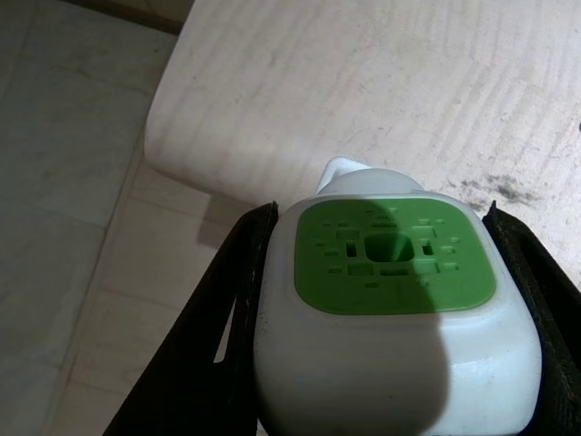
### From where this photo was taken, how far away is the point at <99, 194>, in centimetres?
It's about 105.3 cm away.

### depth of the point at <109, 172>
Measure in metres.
That's 1.055 m.

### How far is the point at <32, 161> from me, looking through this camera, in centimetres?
106.7 cm.

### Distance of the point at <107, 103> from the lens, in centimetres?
About 106.5 cm from the camera.

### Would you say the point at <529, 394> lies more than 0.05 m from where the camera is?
yes

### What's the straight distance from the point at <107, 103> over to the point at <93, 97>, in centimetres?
The distance is about 3.4 cm.

